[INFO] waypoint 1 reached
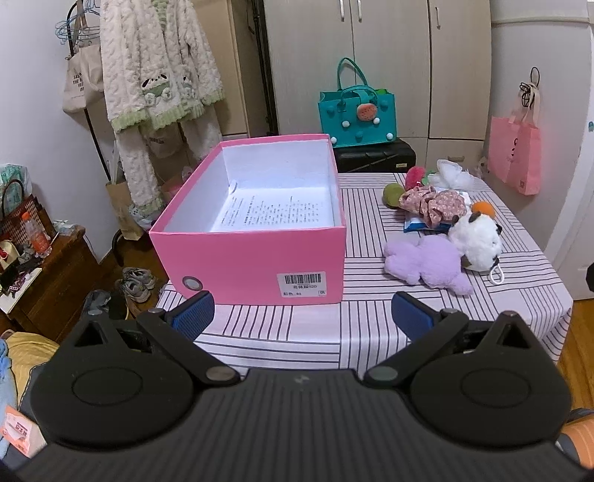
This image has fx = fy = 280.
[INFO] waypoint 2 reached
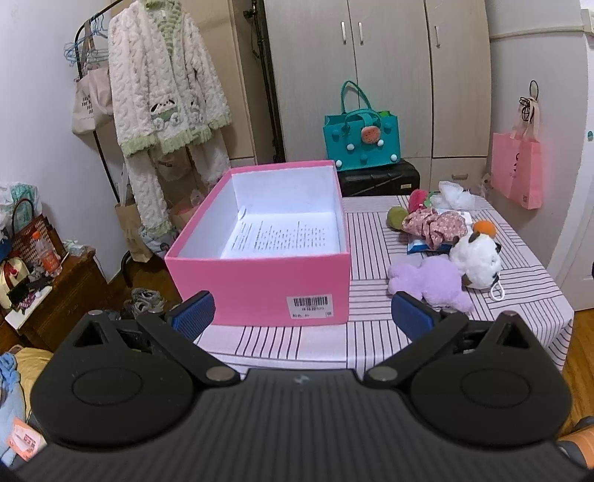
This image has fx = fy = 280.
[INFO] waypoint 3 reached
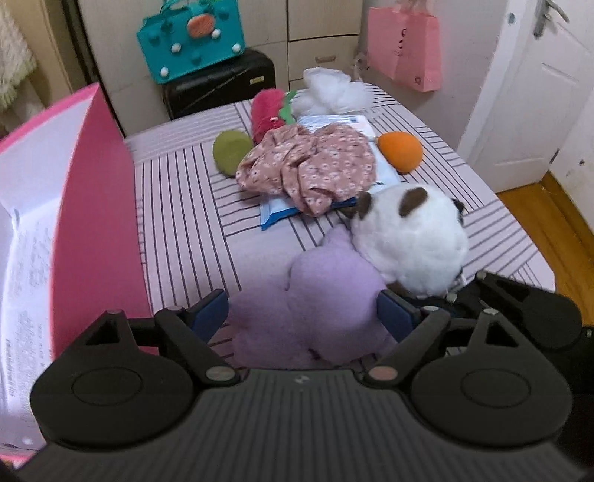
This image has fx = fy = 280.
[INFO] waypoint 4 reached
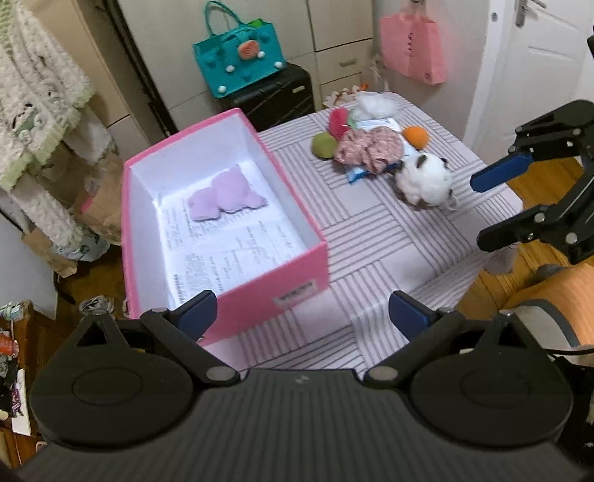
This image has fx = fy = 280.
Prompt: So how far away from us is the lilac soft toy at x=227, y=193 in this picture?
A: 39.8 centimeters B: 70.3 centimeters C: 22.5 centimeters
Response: A

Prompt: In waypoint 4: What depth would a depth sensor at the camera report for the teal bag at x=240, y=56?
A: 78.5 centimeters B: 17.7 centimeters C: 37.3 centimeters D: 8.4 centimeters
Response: A

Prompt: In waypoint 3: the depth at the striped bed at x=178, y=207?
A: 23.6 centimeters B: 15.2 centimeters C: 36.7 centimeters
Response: A

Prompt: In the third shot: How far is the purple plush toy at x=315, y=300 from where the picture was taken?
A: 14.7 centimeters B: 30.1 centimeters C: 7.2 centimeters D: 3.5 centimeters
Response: A

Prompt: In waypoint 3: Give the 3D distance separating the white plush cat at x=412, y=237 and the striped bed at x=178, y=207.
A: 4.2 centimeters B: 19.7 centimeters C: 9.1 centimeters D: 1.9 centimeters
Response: B

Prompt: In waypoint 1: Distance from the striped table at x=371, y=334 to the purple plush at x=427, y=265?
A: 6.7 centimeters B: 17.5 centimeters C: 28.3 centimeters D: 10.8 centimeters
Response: D

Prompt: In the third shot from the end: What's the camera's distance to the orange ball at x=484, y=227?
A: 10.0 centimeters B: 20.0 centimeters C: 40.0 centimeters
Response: C

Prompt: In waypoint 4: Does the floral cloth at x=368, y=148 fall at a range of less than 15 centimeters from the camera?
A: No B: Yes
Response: A

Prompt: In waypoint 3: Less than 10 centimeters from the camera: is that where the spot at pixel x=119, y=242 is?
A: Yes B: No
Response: B

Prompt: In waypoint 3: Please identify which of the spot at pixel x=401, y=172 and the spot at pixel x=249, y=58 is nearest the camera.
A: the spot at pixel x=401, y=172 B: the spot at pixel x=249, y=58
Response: A

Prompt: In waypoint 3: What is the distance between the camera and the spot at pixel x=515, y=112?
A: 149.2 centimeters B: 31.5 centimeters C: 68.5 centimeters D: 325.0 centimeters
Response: C

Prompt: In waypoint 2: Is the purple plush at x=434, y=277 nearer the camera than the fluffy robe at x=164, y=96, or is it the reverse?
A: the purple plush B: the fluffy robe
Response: A

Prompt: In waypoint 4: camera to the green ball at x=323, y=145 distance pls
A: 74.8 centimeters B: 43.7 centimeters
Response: B

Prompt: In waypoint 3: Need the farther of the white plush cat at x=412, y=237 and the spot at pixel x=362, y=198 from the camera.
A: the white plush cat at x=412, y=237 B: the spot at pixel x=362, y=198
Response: B

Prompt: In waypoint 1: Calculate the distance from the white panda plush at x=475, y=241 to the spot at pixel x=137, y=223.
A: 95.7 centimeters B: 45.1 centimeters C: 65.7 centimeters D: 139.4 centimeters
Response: D

